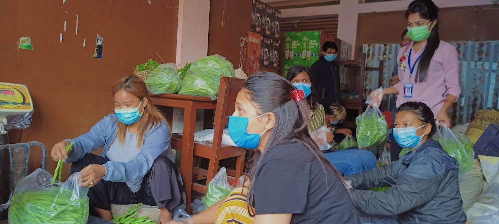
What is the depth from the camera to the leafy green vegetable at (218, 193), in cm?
228.5
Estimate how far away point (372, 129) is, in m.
2.691
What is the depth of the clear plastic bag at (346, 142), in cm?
380.3
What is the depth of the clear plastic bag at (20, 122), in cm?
207.6
